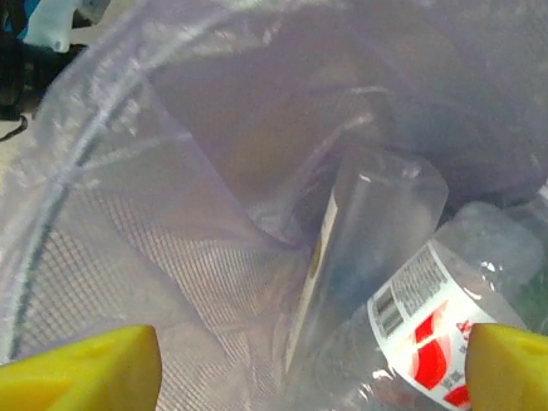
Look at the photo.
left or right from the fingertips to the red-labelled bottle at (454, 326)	Right
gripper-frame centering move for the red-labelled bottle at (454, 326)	6.5 centimetres right, 8.8 centimetres down
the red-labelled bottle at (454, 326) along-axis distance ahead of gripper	9.6 centimetres
